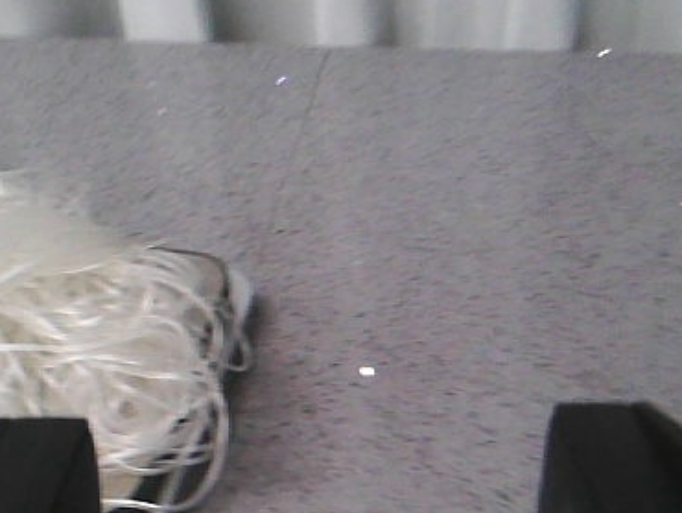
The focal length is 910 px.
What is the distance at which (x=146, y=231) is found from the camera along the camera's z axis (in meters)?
0.488

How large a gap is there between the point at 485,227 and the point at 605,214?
6.3 cm

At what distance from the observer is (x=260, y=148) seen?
0.545 metres

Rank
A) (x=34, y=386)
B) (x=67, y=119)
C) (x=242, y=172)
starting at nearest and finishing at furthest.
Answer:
(x=34, y=386) < (x=242, y=172) < (x=67, y=119)

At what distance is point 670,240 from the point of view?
468mm

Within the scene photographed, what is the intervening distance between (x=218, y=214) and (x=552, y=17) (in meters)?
0.281

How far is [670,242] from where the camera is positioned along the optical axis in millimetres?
467

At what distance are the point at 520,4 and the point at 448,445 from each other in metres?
0.353

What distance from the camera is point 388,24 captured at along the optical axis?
0.652 meters

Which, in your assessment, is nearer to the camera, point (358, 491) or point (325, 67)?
point (358, 491)

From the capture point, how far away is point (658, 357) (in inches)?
16.12

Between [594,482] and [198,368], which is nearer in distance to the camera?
[594,482]

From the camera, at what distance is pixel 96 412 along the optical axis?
0.985ft

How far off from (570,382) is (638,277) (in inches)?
3.15

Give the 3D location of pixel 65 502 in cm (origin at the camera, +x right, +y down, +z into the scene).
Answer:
(-2.8, 2.5, 9.2)

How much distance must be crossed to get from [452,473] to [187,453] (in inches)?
4.14

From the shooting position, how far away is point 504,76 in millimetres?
599

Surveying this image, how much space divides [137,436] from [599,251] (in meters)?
0.261

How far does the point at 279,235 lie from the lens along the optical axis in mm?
482

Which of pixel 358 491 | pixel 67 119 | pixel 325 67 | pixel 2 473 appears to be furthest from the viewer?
pixel 325 67

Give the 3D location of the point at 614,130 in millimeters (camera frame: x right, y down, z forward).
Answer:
(162, -75, 547)

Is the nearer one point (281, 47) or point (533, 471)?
point (533, 471)

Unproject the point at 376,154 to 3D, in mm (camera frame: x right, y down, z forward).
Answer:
(21, -61, 536)
